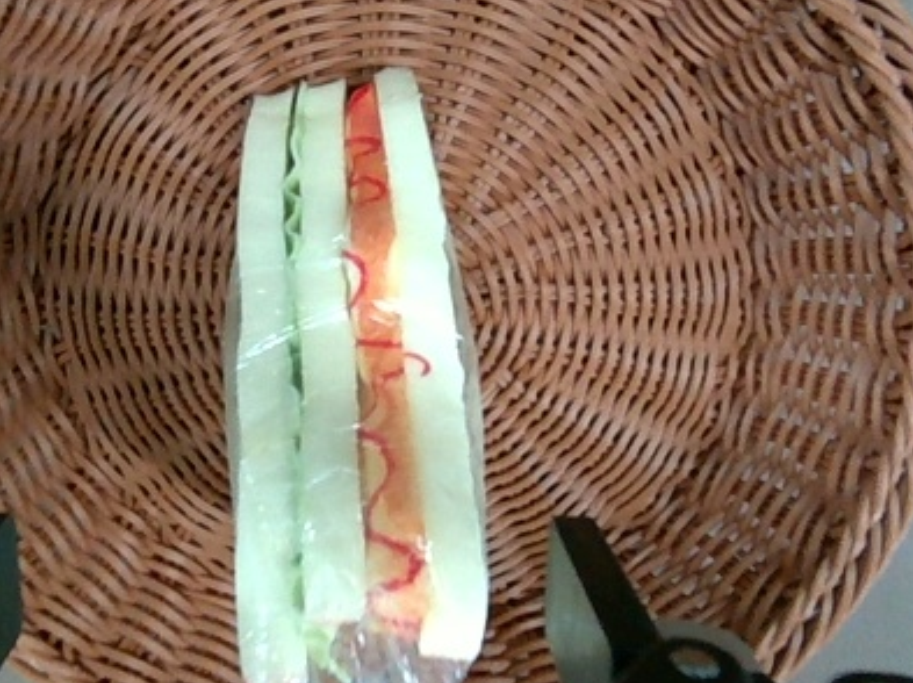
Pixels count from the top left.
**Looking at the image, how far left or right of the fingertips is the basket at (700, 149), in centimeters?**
right 11.3

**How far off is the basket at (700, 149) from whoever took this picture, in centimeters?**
26.3

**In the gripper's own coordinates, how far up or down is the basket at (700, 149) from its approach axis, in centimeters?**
up 6.3

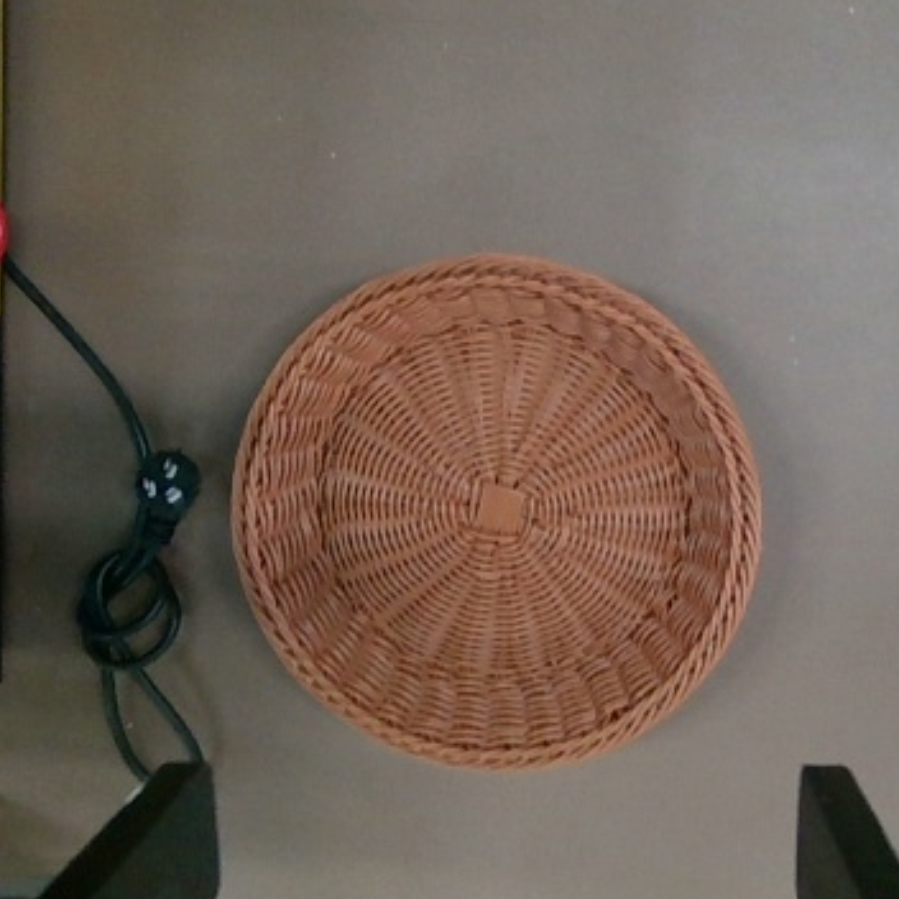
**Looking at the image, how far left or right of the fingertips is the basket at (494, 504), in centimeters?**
left 4.1

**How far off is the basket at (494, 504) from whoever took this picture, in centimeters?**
58.4

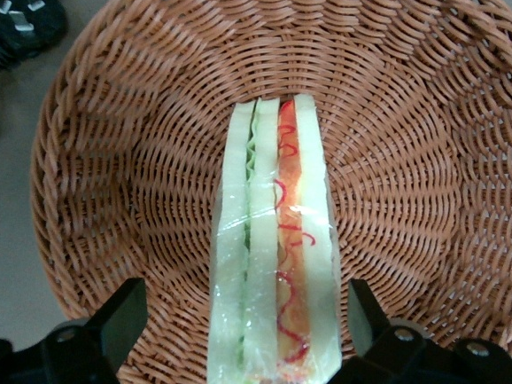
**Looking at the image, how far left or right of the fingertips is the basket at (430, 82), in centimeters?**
right 10.7

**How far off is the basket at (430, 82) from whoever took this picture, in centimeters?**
20.8

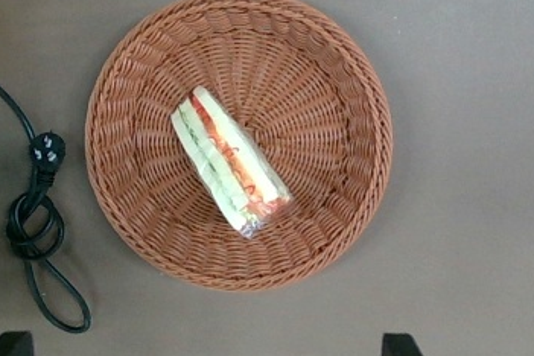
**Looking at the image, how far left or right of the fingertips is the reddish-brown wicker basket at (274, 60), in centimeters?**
right 3.2

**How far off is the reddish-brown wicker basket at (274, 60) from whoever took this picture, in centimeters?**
58.1

